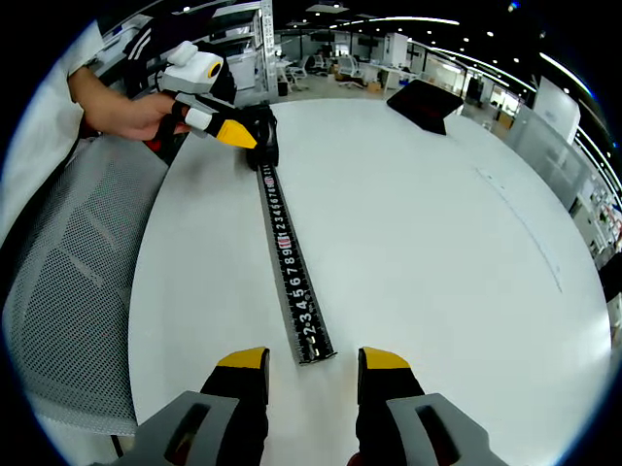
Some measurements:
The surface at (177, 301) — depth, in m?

The camera is 0.156 meters from the surface at (177, 301).

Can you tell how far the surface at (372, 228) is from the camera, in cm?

Looks like 20.4 centimeters.

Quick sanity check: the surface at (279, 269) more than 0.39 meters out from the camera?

No

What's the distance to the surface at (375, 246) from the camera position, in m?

The camera is 0.191 meters from the surface at (375, 246).

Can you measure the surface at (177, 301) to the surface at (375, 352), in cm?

About 17.2 centimeters, straight-line.

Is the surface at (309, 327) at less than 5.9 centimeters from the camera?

No

